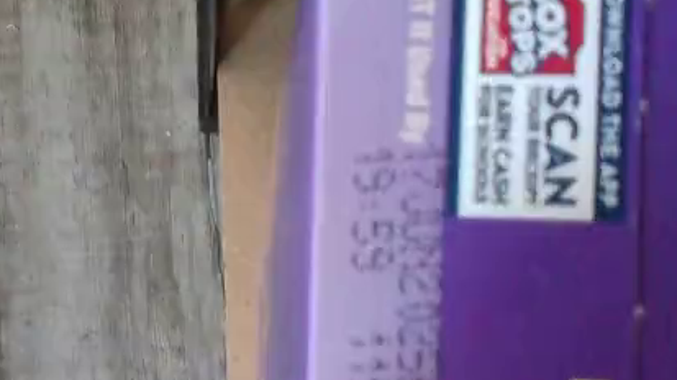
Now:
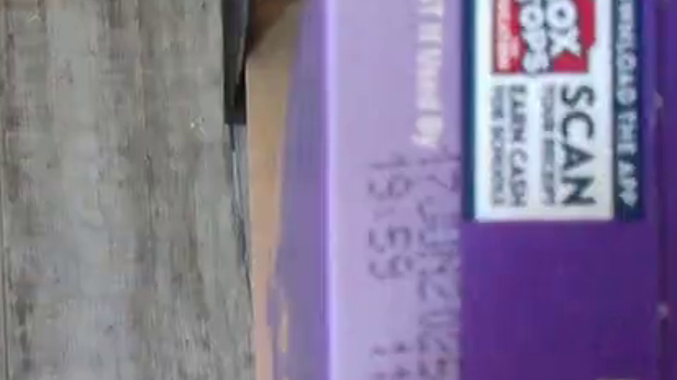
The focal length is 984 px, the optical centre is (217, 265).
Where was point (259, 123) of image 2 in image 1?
[229, 134]
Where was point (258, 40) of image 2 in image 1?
[229, 49]
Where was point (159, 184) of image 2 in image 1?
[135, 192]
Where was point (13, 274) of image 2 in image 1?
out of view
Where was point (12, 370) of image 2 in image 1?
out of view
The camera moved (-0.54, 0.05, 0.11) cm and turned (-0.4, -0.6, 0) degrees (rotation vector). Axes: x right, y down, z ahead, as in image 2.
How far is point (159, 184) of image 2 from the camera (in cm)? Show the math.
Match in image 1: (135, 192)
Lens distortion: small
Without the rotation = (135, 192) rotated by (0.4, 0.6, 0) degrees = (145, 185)
Parallax in x = 145 - 159 = -14 px
Pixels from centre = 145 - 217 = -72 px
Depth = (focal length × move right - pixels from centre × move ahead) / parallax = (984 × (-0.54) - (-72) × 0.11) / (-14) = (-531.36 - (-7.92)) / (-14) = -523.44 / (-14) = 37.4 cm
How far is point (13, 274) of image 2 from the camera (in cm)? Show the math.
Match in image 1: out of view, so can't triangulate
Estimated depth ≈ 36.5 cm
